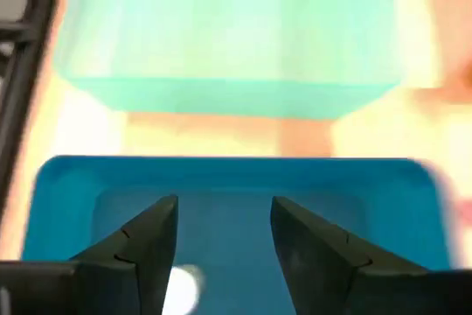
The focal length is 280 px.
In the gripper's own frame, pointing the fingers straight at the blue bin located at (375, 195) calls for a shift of 0.125 m right and 0.044 m down.
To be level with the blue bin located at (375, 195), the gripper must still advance 0.098 m.
